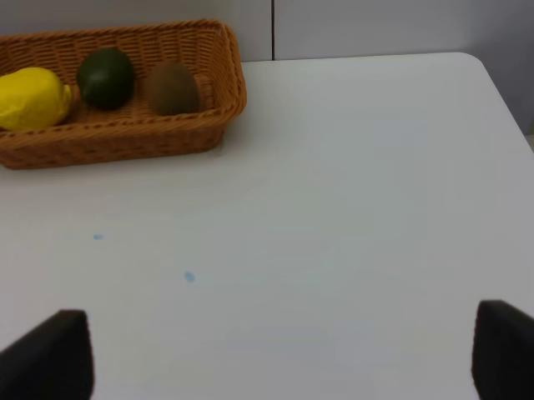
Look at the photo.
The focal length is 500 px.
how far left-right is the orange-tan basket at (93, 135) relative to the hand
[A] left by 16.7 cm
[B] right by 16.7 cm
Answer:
A
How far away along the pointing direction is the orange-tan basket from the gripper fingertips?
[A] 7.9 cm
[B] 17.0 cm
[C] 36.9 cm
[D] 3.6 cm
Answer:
C
